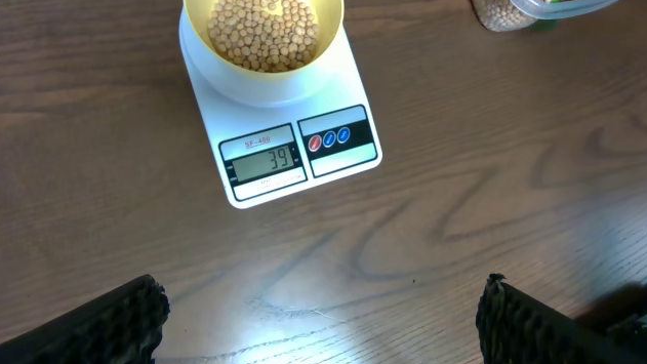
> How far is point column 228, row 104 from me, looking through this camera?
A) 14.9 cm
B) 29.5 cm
B
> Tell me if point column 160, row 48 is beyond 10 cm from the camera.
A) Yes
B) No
A
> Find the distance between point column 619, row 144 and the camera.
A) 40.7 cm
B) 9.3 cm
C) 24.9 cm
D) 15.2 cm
A
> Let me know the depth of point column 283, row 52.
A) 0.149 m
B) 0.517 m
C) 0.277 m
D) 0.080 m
C
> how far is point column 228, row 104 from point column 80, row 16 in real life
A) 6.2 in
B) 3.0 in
A
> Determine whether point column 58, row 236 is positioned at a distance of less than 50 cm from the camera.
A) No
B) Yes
B
